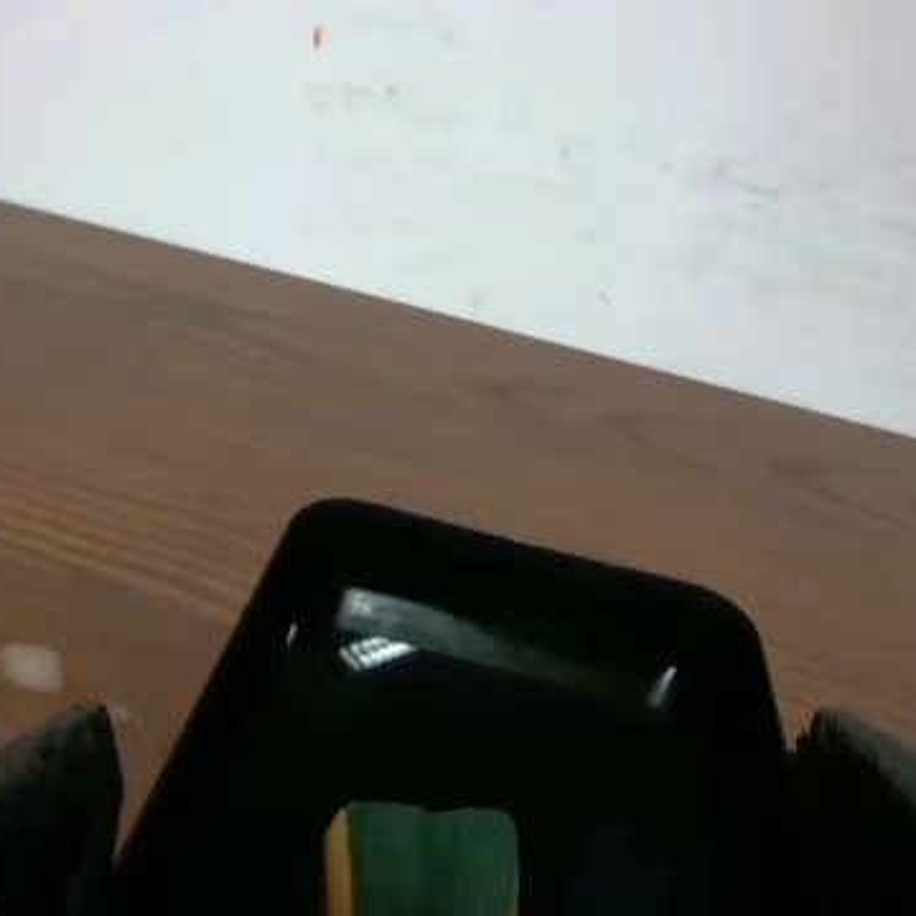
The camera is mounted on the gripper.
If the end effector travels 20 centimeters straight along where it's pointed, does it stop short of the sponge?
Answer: no
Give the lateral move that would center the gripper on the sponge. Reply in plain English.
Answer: About 0.7 centimeters to the left, I think.
